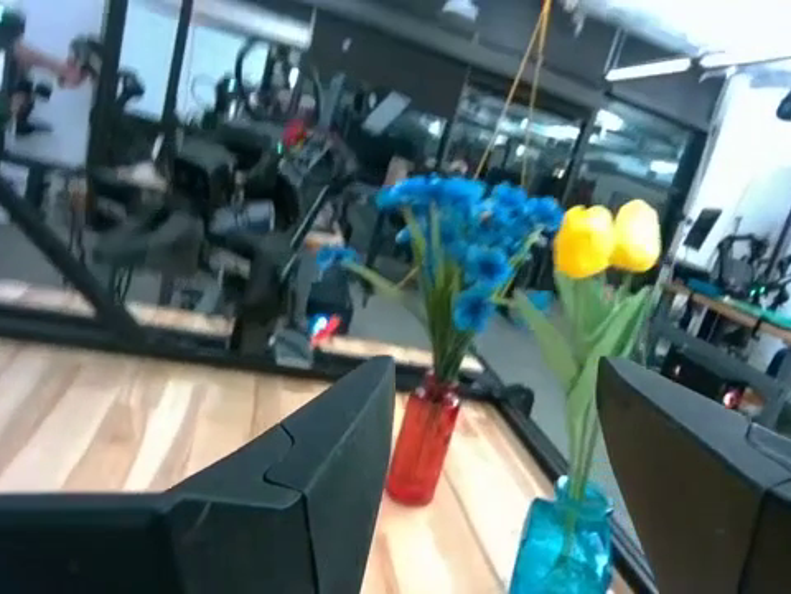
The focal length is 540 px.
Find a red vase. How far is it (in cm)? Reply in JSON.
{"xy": [417, 444], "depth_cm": 51.9}
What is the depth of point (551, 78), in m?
4.862
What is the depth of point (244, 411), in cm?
61.1
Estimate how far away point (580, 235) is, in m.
0.315
